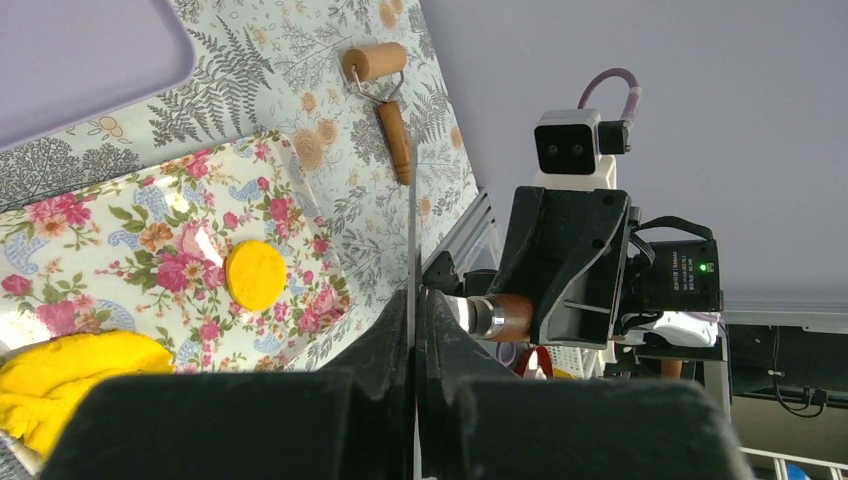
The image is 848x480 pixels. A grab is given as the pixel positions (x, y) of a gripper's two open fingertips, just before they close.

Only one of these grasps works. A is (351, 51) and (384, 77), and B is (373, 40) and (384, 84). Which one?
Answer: B

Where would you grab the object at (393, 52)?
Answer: [[361, 41], [376, 87]]

